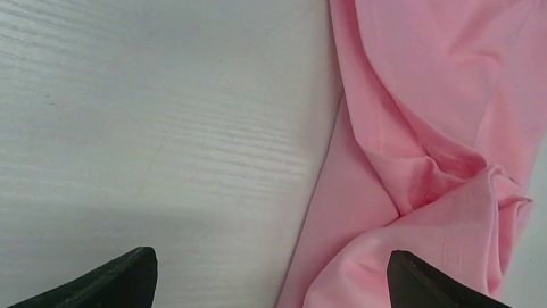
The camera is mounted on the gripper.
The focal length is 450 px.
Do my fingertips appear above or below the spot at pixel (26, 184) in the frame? Below.
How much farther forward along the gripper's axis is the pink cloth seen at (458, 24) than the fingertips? 0.148 m.
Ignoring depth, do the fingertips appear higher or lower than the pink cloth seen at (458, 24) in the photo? Lower.
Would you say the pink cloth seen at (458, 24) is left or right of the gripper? Right.
